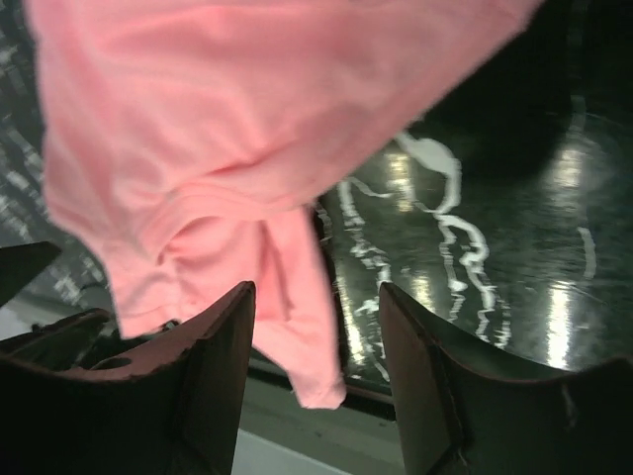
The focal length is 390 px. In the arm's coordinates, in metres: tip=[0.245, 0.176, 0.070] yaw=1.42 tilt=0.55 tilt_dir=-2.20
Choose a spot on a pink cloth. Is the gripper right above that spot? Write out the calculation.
Pink cloth: pixel (203, 118)
Going straight down, the gripper lands at: (377, 214)
Error right in the image ≈ -0.085 m
Error up in the image ≈ 0.042 m
Image right, in the arm's axes = (cos(yaw), sin(yaw)) = (cos(1.42), sin(1.42)) = (0.150, 0.989)
Image up, in the arm's axes = (-sin(yaw), cos(yaw)) = (-0.989, 0.150)
Move = error right × image right + error up × image up = -0.085 × (0.150, 0.989) + 0.042 × (-0.989, 0.150) = (-0.054, -0.078) m
Goal = tip + move = (0.245, 0.176) + (-0.054, -0.078) = (0.191, 0.098) m
Distance to move = √((-0.054)² + (-0.078)²) = 0.095 m
Lined up (within 0.02 m)? 0.095 ≥ 0.02, so no
